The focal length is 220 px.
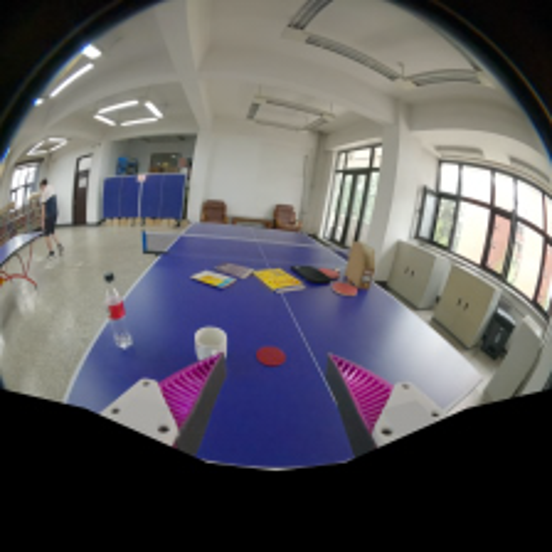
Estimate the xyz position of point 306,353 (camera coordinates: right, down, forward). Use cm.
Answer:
(10.1, 26.0, 67.9)

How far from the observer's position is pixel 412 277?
300.4cm

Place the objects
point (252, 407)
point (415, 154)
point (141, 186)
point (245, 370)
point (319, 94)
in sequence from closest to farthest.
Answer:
point (252, 407) → point (245, 370) → point (319, 94) → point (415, 154) → point (141, 186)

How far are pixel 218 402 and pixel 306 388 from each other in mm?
242

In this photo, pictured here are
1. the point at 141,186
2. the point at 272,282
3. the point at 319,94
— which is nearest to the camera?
the point at 272,282

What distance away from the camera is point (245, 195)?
20.665ft

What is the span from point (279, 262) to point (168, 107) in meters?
5.959

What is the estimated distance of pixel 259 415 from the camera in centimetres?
43.2

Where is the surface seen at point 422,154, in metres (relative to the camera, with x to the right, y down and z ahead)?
(2.870, -2.379, 2.942)

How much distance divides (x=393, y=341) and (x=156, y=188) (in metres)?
6.684

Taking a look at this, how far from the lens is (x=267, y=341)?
2.337 feet

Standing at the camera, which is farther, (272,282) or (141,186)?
(141,186)

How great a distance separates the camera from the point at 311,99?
349.9cm

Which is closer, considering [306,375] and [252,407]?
[252,407]

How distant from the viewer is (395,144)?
273.1cm

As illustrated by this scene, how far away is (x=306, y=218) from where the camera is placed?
7020 millimetres

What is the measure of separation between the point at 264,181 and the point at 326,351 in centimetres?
640.0

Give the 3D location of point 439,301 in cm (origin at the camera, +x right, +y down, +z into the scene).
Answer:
(241.2, 39.2, 247.4)

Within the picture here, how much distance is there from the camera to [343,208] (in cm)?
560.5

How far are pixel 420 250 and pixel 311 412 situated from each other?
10.851 feet

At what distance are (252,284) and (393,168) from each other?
3318 mm

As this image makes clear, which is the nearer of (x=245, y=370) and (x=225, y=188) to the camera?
(x=245, y=370)

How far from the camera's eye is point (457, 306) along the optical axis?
2163 millimetres
